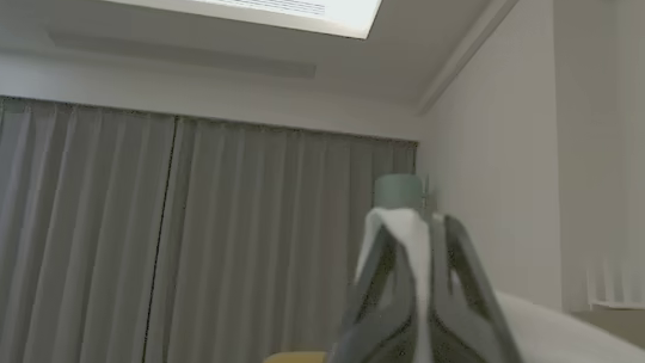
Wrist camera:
Operator: Estimate how far from the lens the spot at pixel (51,183) is.
[A] 5 feet
[B] 56 feet
[C] 12 feet
[D] 26 feet
Robot: C
Operator: How far is the spot at pixel (75,59) from where the picture was taken?
[A] 18 feet
[B] 12 feet
Robot: B
Operator: If I'm looking through this camera, how far away is the spot at pixel (510,151)?
[A] 4 feet
[B] 8 feet
[C] 2 feet
Robot: B
